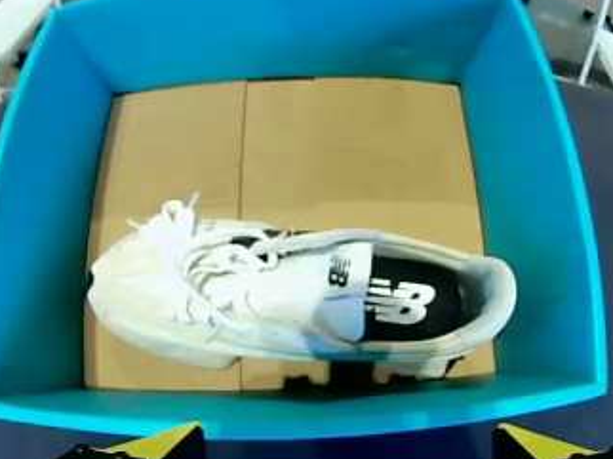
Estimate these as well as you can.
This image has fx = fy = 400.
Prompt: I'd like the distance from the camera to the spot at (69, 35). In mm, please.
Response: 272 mm

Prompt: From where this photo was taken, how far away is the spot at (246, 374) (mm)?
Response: 294 mm

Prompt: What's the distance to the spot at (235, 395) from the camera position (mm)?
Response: 272 mm

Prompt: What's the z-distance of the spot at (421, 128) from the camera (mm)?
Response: 358 mm

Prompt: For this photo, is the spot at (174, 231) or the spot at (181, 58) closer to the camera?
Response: the spot at (174, 231)

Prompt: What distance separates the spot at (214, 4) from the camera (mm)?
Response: 277 mm

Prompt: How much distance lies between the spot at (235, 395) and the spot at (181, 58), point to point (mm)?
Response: 291 mm

